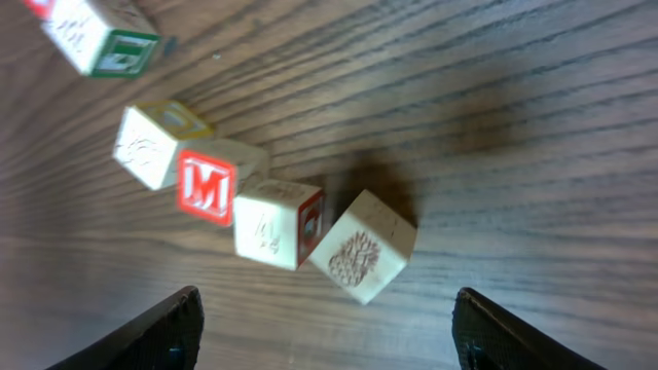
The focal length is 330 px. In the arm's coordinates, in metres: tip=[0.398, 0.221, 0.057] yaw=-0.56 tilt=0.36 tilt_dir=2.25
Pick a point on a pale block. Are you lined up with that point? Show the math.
Pale block: at (160, 128)
Spot straight below the gripper: (358, 247)
Error right in the picture: about -0.092 m
Error up in the picture: about 0.040 m
Picture right, in the arm's axes = (cos(yaw), sin(yaw)) = (cos(-0.56), sin(-0.56)) = (0.847, -0.531)
Picture up, in the arm's axes = (-sin(yaw), cos(yaw)) = (0.531, 0.847)
Move = error right * picture right + error up * picture up = -0.092 * (0.847, -0.531) + 0.040 * (0.531, 0.847) = (-0.057, 0.083) m
New position = tip + move = (0.398, 0.221) + (-0.057, 0.083) = (0.341, 0.304) m
Distance to move = sqrt((-0.057)^2 + 0.083^2) = 0.101 m
Lined up (within 0.02 m)? 0.101 >= 0.02, so no
